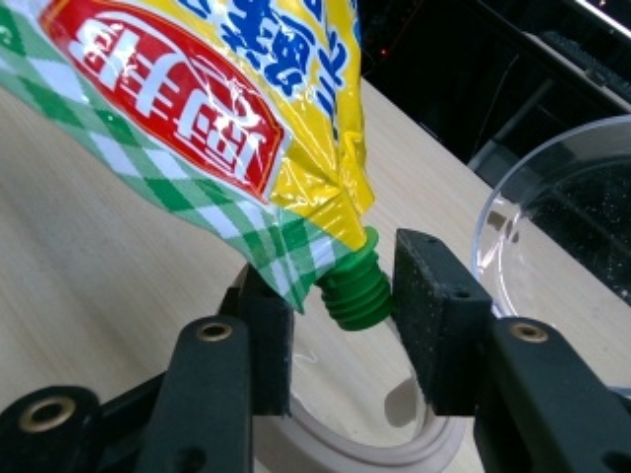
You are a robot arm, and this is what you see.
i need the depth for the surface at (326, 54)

79 mm

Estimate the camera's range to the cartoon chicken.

not in the image

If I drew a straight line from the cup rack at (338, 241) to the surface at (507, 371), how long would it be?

not visible

